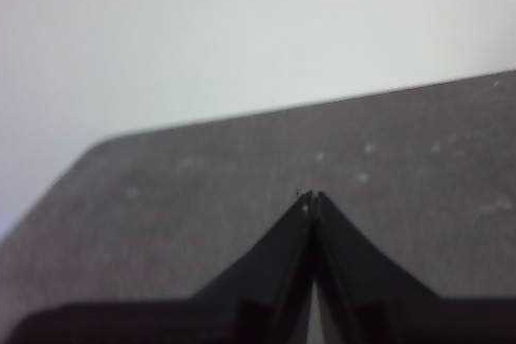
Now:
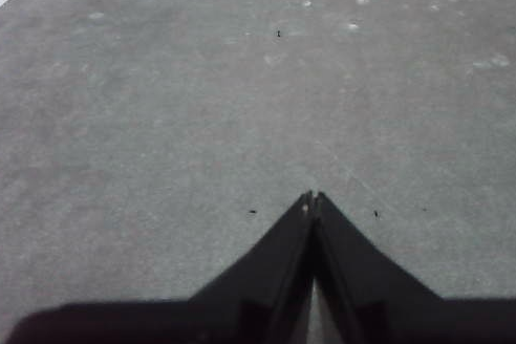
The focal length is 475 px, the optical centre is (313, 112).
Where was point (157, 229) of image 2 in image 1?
out of view
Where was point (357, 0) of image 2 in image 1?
[364, 149]
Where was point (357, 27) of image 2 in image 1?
[367, 178]
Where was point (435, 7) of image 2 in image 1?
[437, 149]
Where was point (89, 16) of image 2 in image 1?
[125, 193]
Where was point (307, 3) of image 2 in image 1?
[320, 157]
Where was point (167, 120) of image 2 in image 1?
hidden
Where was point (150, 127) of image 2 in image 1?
hidden
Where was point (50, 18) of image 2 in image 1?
[91, 200]
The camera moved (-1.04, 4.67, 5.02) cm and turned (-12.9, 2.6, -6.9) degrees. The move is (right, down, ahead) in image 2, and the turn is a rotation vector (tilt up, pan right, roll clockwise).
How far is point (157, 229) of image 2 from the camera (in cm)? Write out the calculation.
In image 1: out of view, so can't triangulate
Depth by eye: about 27.7 cm
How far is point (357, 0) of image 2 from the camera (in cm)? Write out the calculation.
In image 1: (364, 149)
Lens distortion: small
With the camera's turn undone = (364, 149) rotated by (12.9, -2.6, 6.9) degrees = (344, 46)
Parallax in y = 46 - 0 = 46 px
Pixels from centre = 46 - 112 = -66 px
Depth = (focal length * move down - pixels from centre * move ahead) / parallax = (475 * 4.67 - (-66) * 5.02) / 46 = (2218.25 - (-331.32)) / 46 = 2549.57 / 46 = 55.4 cm
